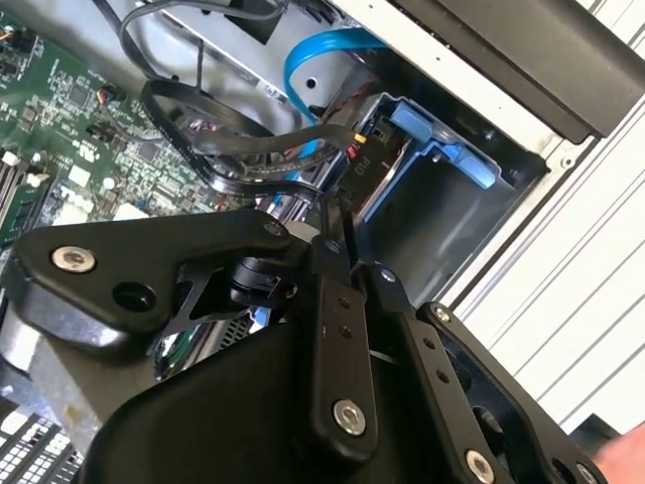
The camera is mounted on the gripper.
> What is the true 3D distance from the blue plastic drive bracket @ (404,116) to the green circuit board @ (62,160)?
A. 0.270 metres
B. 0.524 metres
A
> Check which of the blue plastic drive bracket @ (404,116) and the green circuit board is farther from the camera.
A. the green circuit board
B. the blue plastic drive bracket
A
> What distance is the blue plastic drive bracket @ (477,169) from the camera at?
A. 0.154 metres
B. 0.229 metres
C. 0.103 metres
A
